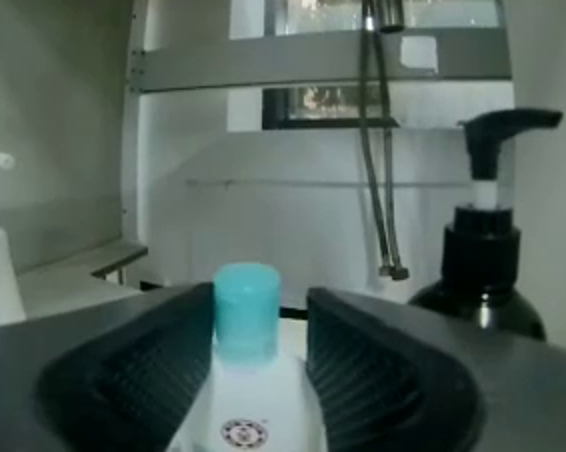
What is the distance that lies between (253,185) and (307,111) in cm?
31.6

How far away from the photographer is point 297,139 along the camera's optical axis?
0.505 meters

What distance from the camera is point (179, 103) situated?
0.526 m

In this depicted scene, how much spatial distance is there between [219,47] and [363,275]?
0.488 meters

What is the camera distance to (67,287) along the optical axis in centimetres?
34.0

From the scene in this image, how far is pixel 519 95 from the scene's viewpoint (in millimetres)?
225

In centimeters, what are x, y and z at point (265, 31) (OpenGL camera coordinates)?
(-4.3, 50.7, -67.1)

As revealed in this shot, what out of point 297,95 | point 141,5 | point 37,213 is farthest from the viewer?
point 297,95

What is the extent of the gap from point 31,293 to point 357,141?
20.41 inches

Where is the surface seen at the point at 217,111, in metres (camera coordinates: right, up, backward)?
(-0.124, 0.211, -0.519)

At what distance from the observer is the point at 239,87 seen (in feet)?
1.512

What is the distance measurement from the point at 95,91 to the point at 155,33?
195mm

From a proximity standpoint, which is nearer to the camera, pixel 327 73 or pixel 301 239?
pixel 327 73

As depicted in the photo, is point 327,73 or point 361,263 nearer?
point 327,73

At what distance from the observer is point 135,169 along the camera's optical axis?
1.812 feet

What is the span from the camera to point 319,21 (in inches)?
33.08

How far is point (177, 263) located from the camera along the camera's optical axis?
0.618m

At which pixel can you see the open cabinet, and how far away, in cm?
(53,85), 32.9 cm
